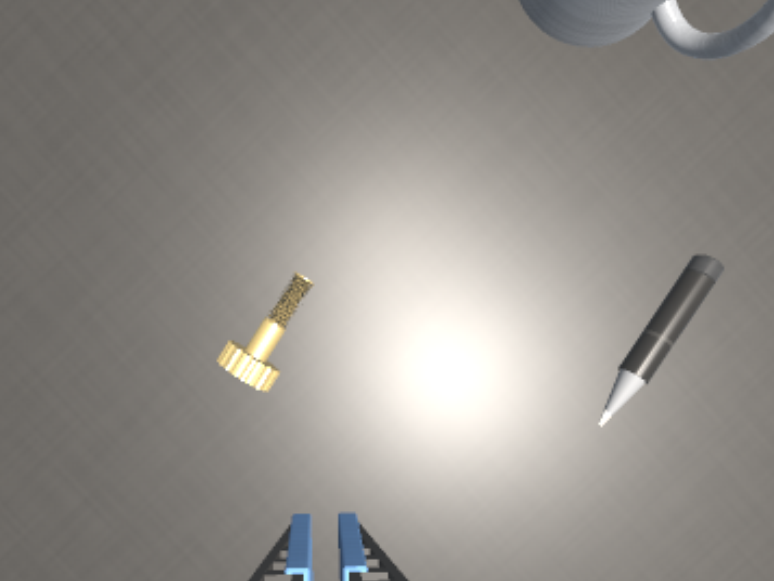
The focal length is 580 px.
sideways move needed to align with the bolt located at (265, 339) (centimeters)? 2.7 cm left
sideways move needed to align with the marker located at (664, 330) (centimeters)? 16.3 cm right
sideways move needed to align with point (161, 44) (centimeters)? 7.9 cm left
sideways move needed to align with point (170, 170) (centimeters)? 7.5 cm left
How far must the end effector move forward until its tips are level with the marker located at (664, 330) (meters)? 0.118 m
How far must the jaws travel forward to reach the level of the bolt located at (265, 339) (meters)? 0.112 m
